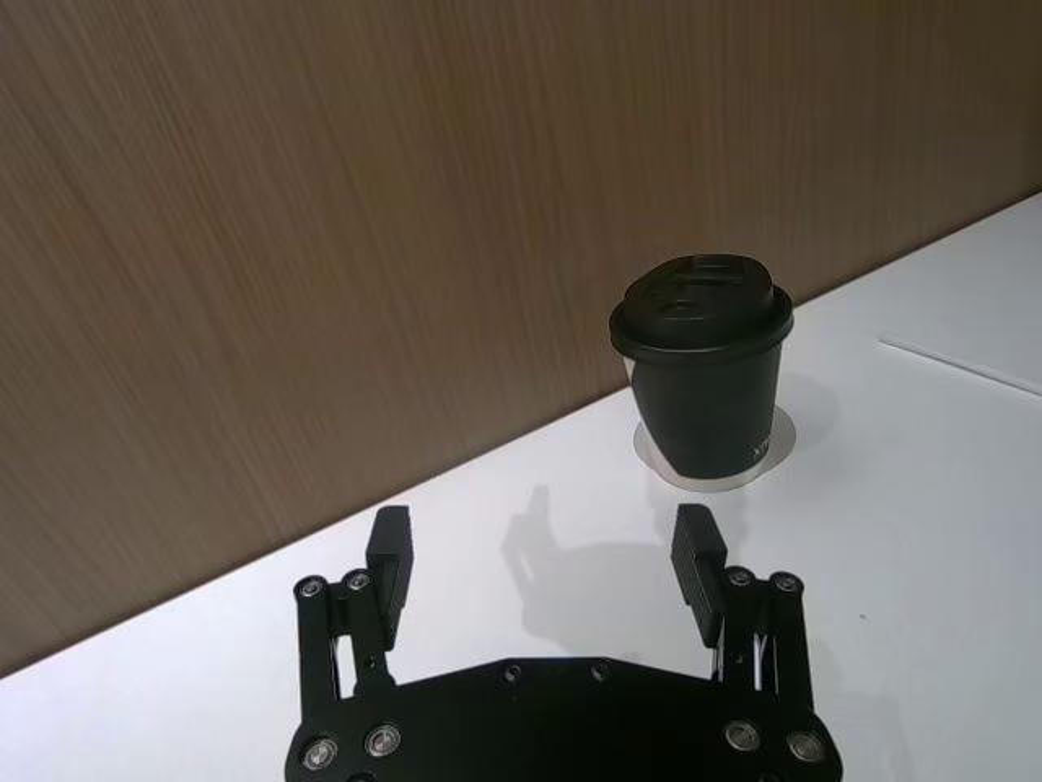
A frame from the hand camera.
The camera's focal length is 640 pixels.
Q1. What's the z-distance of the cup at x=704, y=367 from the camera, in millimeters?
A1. 293 mm.

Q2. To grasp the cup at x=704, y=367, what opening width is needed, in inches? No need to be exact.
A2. 3 in.

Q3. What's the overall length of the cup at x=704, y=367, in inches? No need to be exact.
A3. 5 in.

